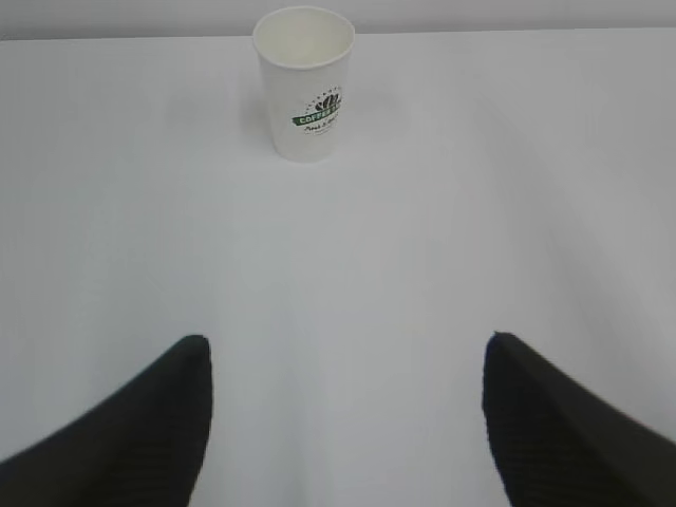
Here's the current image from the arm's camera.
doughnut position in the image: Not in frame
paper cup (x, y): 304,86
